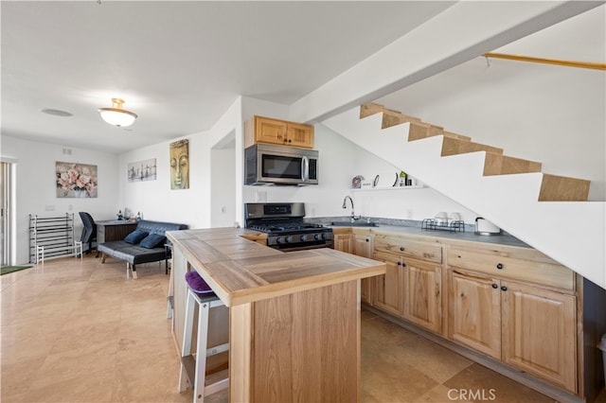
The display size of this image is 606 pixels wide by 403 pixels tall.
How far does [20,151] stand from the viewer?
5.02 metres

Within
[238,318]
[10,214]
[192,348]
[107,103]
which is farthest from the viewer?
[10,214]

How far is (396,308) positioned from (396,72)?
2.10m

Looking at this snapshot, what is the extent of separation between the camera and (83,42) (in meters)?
2.02

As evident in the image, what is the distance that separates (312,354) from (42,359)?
2.28 metres

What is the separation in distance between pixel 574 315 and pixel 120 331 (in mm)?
3458

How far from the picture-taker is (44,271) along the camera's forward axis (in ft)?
14.7

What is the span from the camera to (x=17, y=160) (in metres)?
4.94

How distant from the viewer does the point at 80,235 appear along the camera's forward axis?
5953 mm

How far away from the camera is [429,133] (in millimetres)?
2133

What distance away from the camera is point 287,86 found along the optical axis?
2.87m

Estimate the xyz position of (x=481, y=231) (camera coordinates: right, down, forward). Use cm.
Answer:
(155, 26, 228)

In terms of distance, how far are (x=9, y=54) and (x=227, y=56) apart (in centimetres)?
180

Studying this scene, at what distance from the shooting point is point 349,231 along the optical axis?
2955mm

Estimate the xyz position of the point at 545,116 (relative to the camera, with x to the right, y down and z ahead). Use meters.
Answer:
(1.93, -0.67, 2.08)

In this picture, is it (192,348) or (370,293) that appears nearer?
(192,348)

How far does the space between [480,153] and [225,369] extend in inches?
89.0

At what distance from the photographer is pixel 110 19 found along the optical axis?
177 centimetres

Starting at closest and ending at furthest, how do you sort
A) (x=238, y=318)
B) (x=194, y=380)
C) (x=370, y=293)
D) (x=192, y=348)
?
(x=238, y=318) → (x=194, y=380) → (x=192, y=348) → (x=370, y=293)

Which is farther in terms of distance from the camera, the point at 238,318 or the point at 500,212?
the point at 500,212

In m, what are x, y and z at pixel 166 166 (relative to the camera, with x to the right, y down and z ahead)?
(-2.84, -0.74, 5.43)

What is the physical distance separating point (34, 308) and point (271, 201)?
2891 millimetres

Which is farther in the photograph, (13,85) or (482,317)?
(13,85)
